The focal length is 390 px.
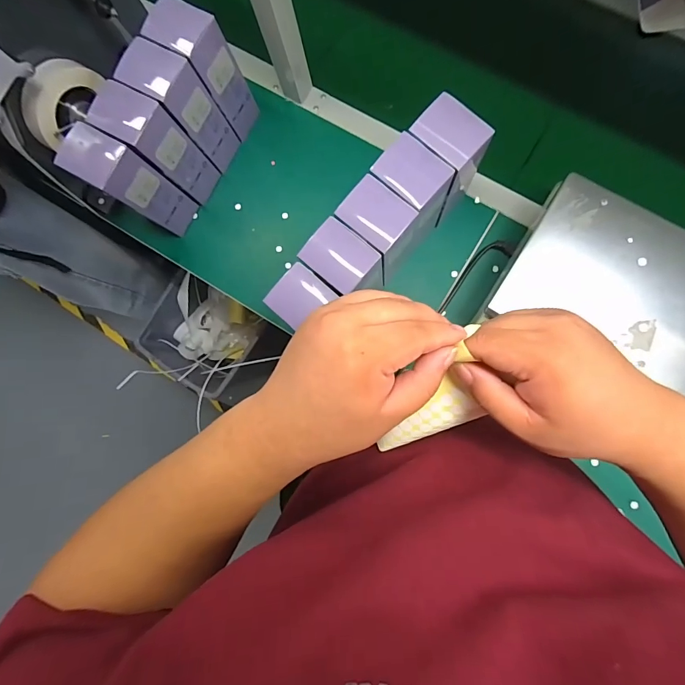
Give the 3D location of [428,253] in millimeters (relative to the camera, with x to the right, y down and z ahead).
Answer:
(140, -145, 629)

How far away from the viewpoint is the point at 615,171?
657 mm

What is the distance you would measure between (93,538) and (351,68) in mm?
831

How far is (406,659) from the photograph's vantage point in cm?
18.7

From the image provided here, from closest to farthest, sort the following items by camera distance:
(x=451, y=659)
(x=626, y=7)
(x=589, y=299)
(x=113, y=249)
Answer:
(x=451, y=659) → (x=589, y=299) → (x=626, y=7) → (x=113, y=249)

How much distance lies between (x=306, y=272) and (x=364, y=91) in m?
0.522

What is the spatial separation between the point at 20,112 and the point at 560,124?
81.9 cm

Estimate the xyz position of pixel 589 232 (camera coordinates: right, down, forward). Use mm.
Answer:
(335, -150, 519)

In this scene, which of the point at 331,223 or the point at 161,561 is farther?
the point at 331,223

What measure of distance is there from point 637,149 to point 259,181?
0.649 metres

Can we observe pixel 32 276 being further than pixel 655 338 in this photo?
Yes

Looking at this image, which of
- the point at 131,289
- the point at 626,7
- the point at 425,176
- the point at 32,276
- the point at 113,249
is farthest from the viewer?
the point at 131,289

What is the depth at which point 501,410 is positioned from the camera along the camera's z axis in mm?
245

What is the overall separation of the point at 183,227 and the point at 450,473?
0.592m

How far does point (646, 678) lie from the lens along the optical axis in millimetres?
171

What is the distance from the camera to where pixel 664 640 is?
184 millimetres

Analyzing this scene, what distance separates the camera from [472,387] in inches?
10.11

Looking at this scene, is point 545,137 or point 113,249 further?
point 113,249

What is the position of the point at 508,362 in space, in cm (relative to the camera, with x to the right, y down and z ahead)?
(9.8, 1.1, 23.0)

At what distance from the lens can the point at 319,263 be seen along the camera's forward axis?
18.19 inches

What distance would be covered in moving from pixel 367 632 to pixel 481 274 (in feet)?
1.766

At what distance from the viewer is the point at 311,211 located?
0.668 meters

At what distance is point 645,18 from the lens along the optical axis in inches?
24.63
